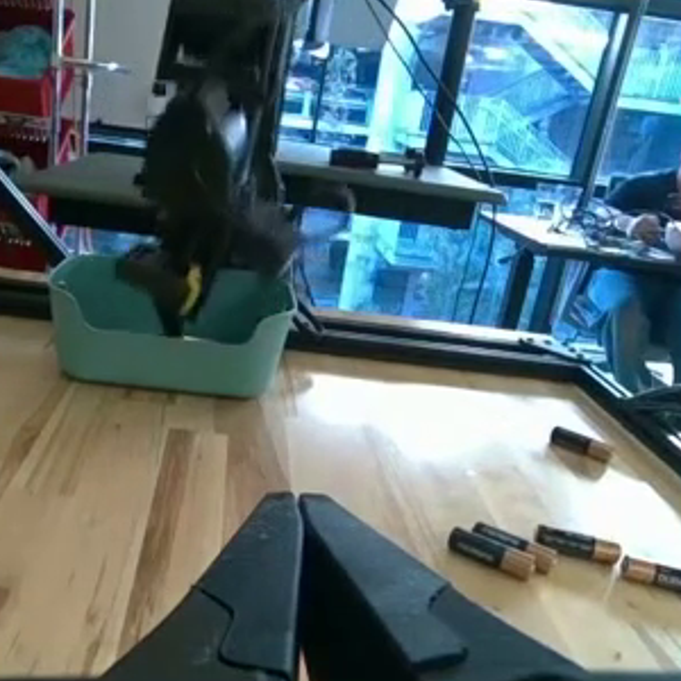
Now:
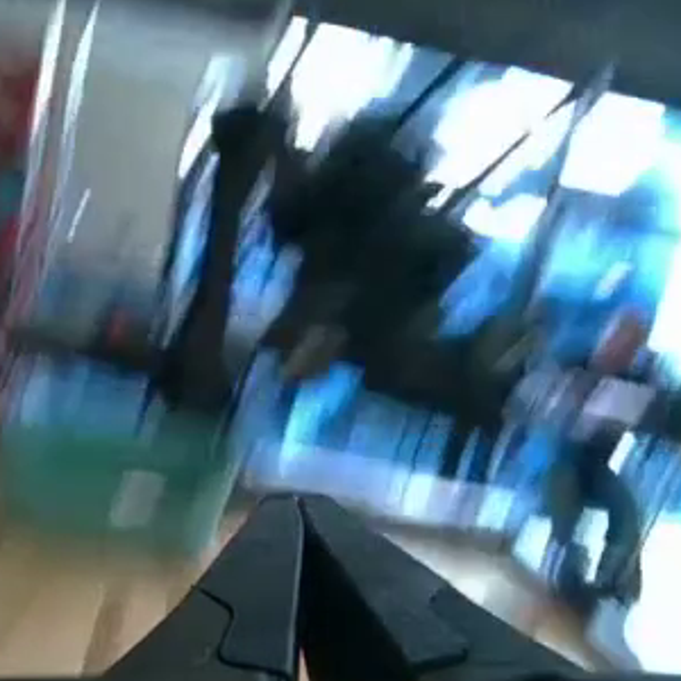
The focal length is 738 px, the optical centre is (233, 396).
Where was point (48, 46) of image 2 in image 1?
out of view
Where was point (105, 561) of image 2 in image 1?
[167, 407]
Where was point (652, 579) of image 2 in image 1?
out of view
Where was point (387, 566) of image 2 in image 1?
on the gripper
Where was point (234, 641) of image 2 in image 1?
on the gripper
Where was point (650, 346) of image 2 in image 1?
out of view
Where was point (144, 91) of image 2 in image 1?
out of view
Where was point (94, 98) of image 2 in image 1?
out of view
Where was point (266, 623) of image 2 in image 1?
on the gripper
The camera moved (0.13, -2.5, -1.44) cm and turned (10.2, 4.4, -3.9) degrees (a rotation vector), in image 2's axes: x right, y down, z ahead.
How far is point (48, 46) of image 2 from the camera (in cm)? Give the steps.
Same point in image 1: out of view, so can't triangulate
Estimated depth ≈ 215.2 cm
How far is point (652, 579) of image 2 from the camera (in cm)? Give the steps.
Same point in image 1: out of view, so can't triangulate
Estimated depth ≈ 306.7 cm
